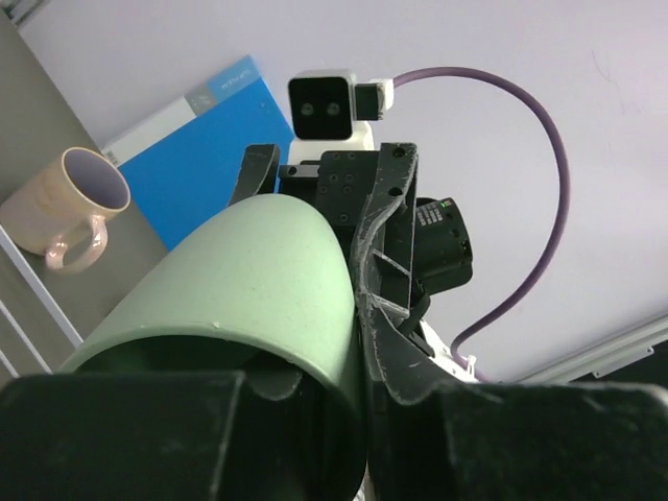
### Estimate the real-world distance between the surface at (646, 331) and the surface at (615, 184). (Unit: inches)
The surface at (646, 331) and the surface at (615, 184) are 10.0 inches apart.

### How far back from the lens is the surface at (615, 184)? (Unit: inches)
The distance between the camera and the surface at (615, 184) comes out to 25.1 inches.

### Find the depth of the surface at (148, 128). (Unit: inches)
The distance between the lens and the surface at (148, 128) is 26.9 inches.

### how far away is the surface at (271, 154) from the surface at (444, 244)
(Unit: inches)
Taking depth into account, the surface at (444, 244) and the surface at (271, 154) are 5.5 inches apart.

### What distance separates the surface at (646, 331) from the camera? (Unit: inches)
The surface at (646, 331) sits 26.5 inches from the camera.

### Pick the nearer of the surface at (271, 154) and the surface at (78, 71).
Between the surface at (271, 154) and the surface at (78, 71), the lens is nearest to the surface at (271, 154).

